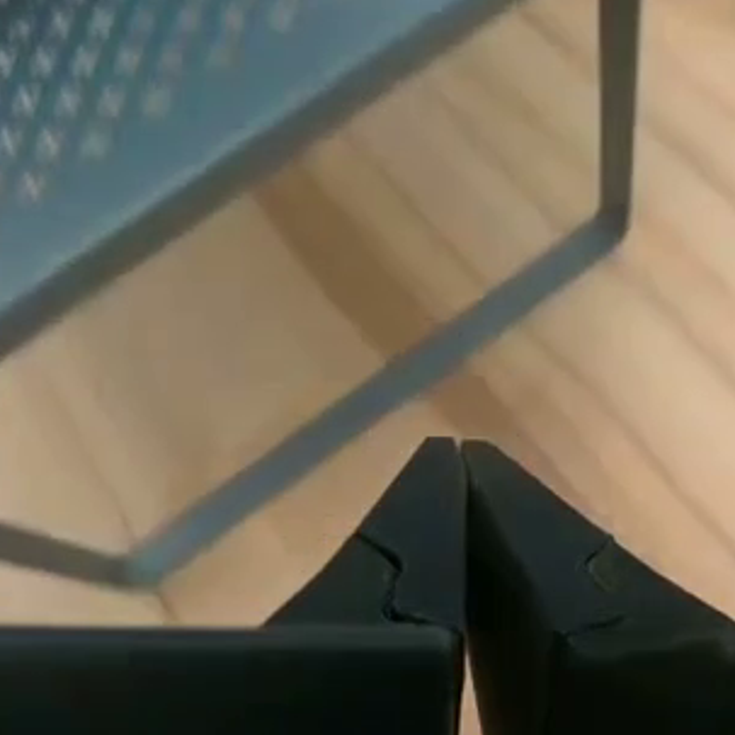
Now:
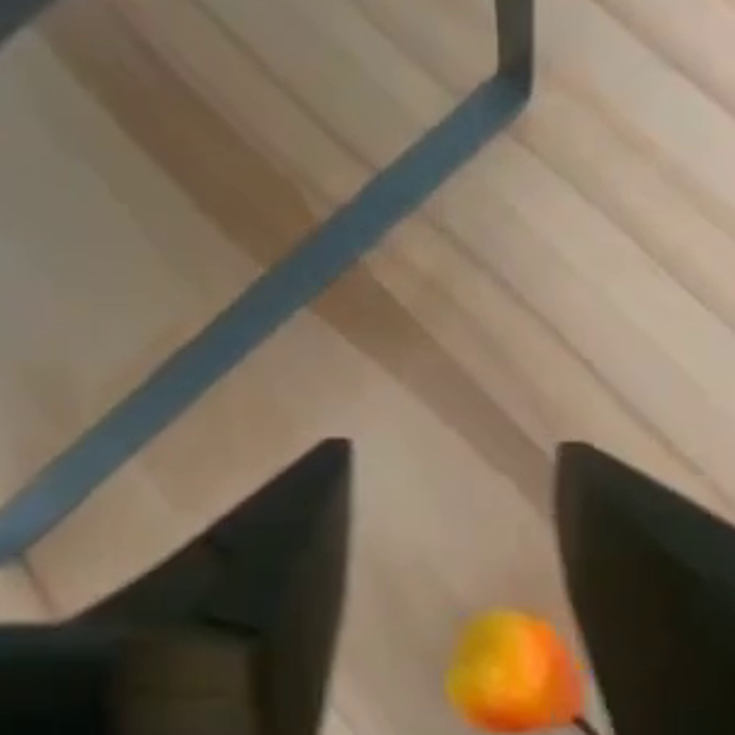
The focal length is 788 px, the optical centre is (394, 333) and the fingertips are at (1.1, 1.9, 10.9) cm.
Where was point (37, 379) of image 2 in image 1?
[186, 434]
